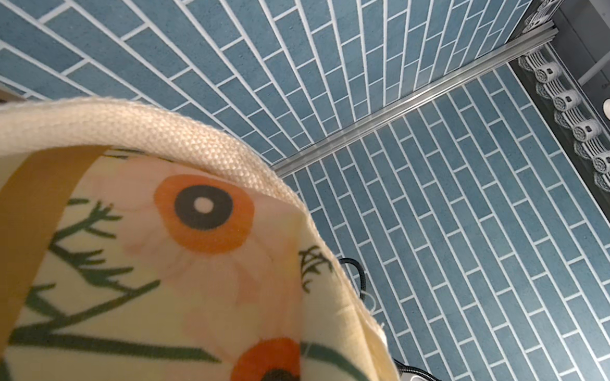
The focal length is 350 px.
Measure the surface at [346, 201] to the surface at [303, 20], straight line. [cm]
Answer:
The surface at [303, 20] lies at a distance from the surface at [346, 201] of about 47.1 centimetres.
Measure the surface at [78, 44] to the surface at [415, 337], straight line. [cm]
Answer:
The surface at [415, 337] lies at a distance from the surface at [78, 44] of about 78.2 centimetres.
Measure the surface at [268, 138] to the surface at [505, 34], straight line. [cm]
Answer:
The surface at [505, 34] lies at a distance from the surface at [268, 138] of about 57.4 centimetres.
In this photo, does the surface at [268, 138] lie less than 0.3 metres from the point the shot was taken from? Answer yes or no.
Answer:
No
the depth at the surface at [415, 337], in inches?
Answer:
The surface at [415, 337] has a depth from the camera of 30.9 inches.
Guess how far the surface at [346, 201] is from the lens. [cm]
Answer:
The estimated depth of the surface at [346, 201] from the camera is 86.3 centimetres.
